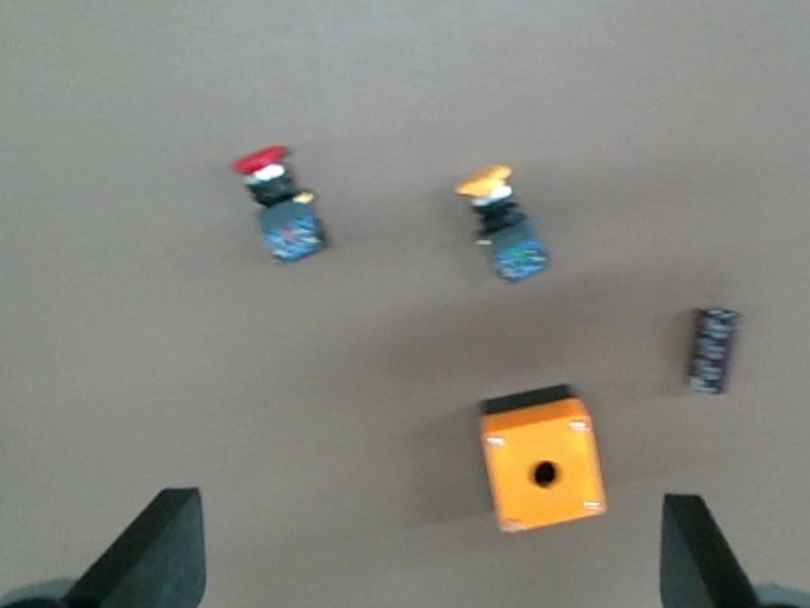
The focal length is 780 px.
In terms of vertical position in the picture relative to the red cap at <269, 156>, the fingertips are further down.
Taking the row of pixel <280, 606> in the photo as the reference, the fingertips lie above it.
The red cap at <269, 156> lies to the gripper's left.
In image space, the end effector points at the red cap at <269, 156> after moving up.
